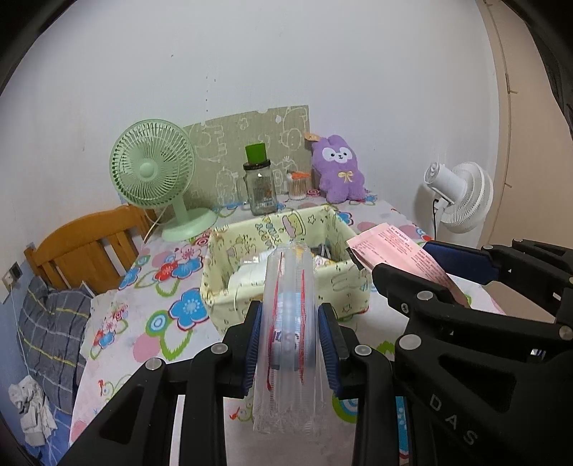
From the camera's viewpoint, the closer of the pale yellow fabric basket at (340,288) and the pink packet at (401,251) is the pink packet.
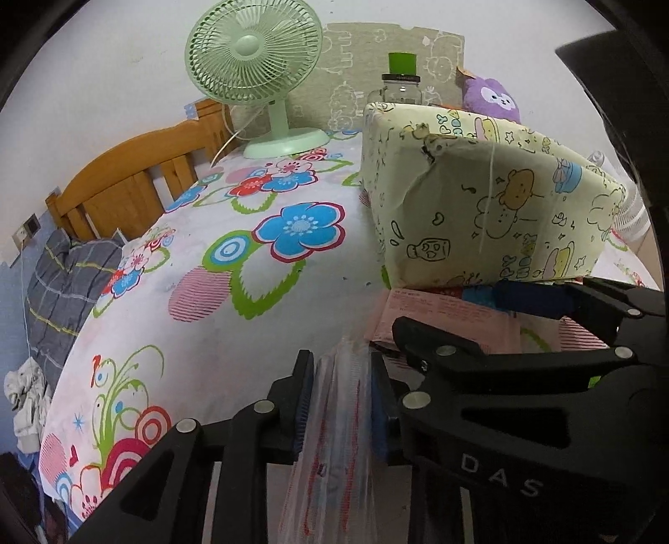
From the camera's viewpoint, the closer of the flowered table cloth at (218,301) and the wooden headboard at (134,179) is the flowered table cloth.
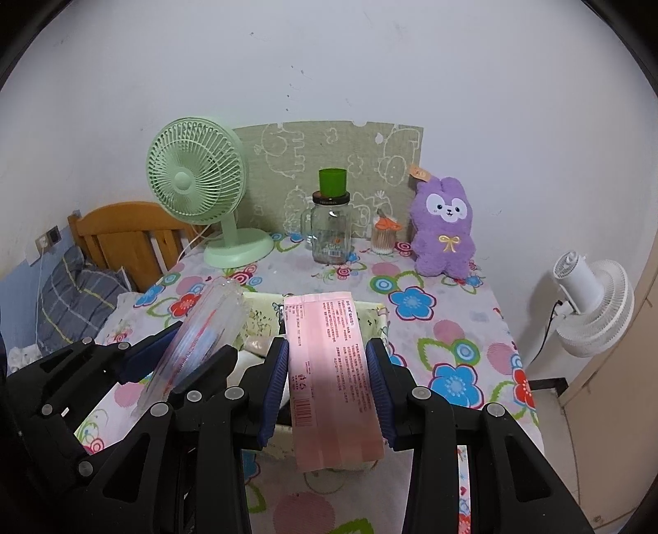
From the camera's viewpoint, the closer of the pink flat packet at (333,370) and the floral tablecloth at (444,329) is the pink flat packet.
